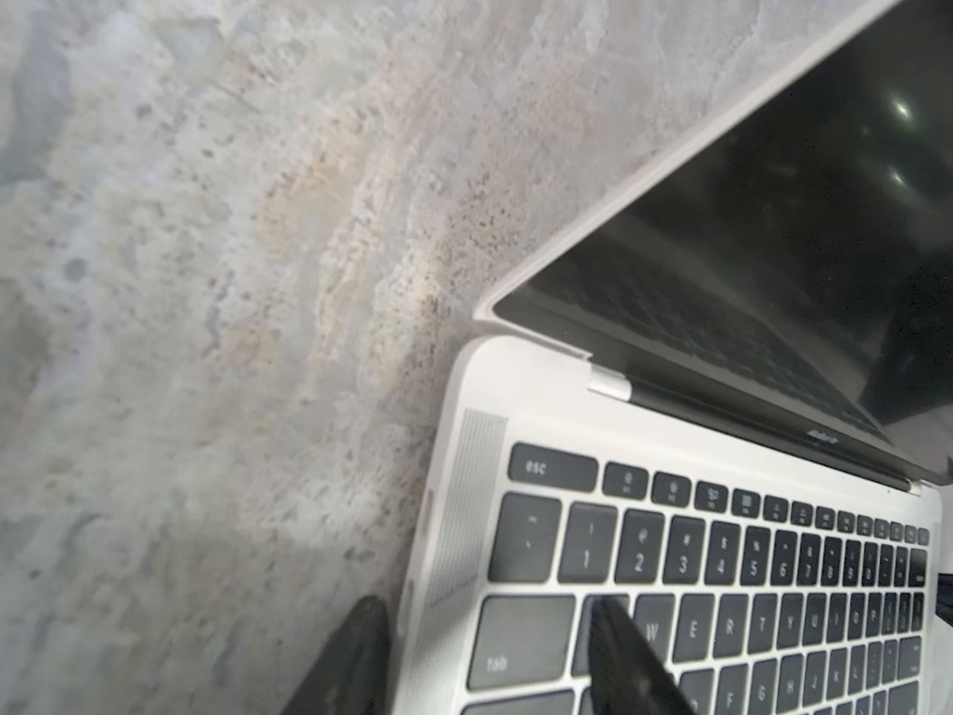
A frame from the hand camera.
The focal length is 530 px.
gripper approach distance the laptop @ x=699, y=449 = 49 millimeters.
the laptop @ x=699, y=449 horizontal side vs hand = Right.
